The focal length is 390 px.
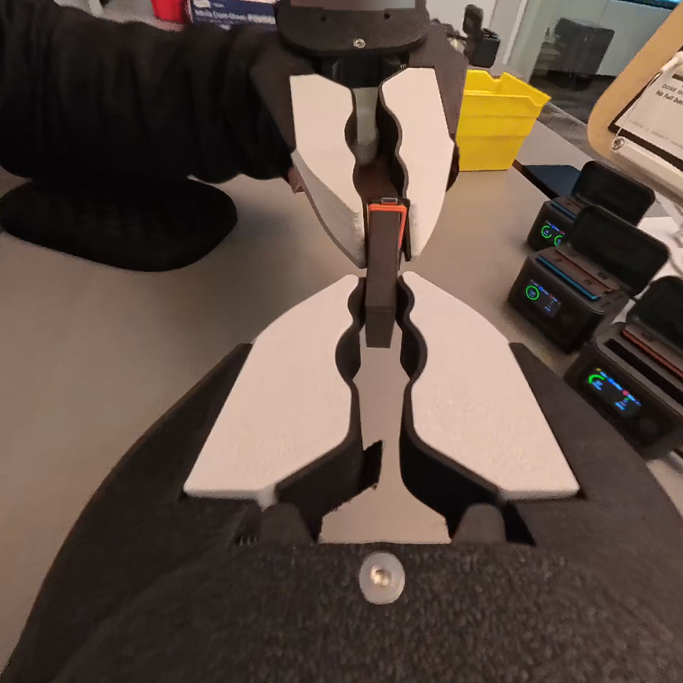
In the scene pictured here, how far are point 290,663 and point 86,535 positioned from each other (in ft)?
0.122

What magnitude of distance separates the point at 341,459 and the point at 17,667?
0.148 ft

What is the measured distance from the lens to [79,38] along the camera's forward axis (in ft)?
0.936

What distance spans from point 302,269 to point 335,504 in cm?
28.4

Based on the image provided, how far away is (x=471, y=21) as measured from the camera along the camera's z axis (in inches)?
26.36

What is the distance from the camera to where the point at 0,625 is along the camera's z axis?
0.613 ft

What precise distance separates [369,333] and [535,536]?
80mm

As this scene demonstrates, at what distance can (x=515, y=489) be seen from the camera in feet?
0.209

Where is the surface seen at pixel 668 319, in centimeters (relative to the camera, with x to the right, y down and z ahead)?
(22.2, -1.5, 24.1)

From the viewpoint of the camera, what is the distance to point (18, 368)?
0.266 meters

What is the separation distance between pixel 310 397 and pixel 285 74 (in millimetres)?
156

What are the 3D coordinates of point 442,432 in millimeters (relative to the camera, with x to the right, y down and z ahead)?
(19, 17, 73)

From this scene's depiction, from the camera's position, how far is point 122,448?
0.773ft

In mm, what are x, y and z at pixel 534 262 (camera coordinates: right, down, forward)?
(157, -65, 296)

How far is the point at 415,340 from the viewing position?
96 mm

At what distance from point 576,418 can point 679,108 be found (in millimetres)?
420

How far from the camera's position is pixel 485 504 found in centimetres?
6.4

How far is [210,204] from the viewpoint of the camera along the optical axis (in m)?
0.370
